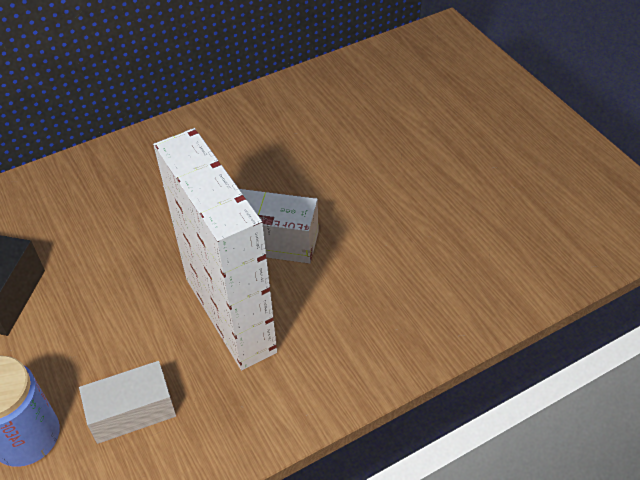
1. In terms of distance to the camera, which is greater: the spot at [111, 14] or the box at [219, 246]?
spot at [111, 14]
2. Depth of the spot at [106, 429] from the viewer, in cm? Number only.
101.7
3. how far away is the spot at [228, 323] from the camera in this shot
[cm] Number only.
103.6
